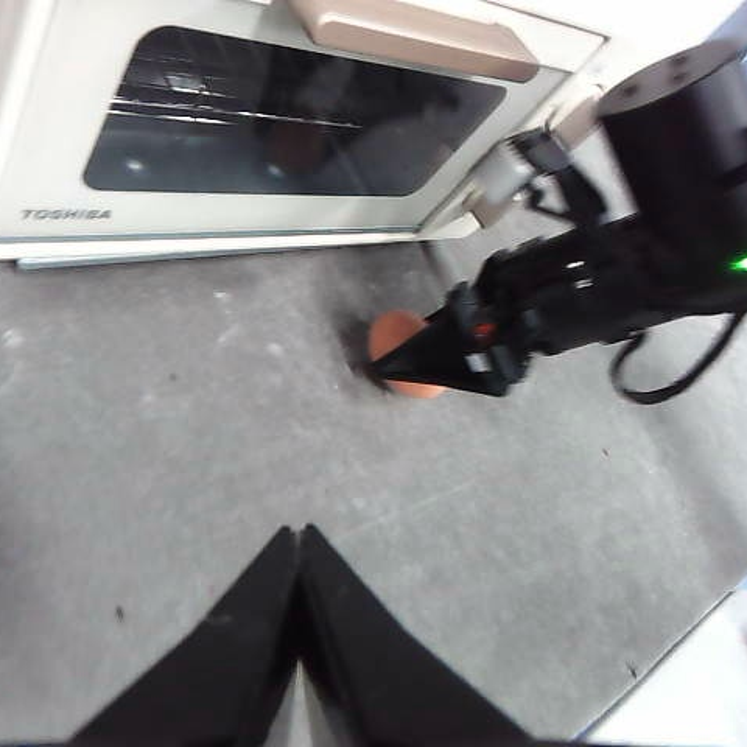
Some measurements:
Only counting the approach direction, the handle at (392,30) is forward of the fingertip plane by 18 cm.
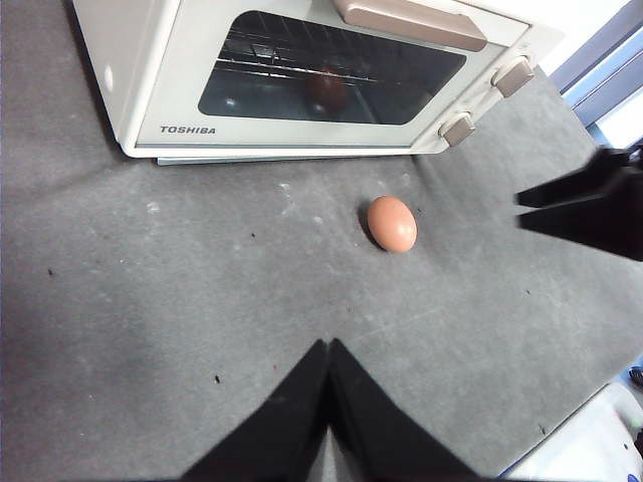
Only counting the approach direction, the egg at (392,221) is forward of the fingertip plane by 31 cm.
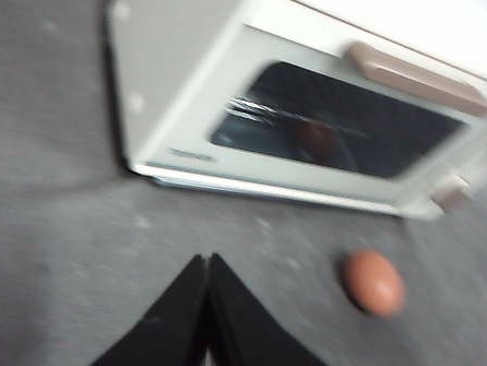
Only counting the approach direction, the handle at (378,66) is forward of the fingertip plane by 20 cm.
